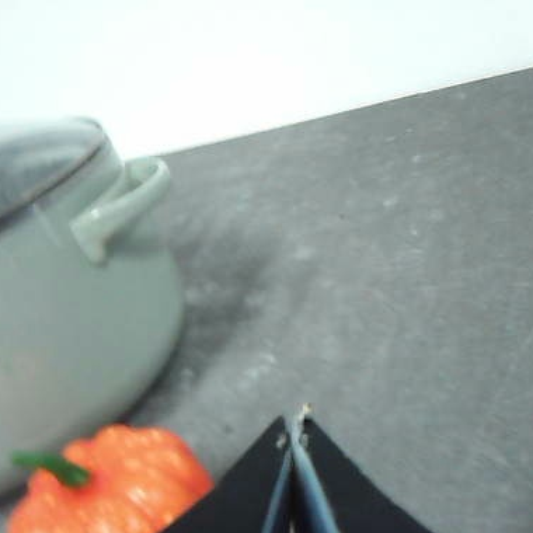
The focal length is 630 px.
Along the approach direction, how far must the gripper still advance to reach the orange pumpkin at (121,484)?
About 9.1 centimeters
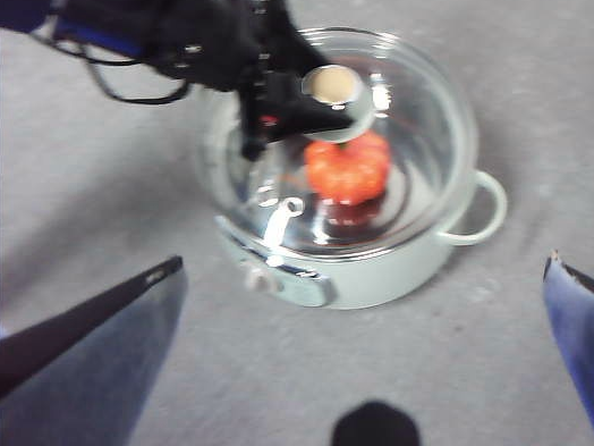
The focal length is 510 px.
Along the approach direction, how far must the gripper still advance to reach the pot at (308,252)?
About 22.2 centimeters
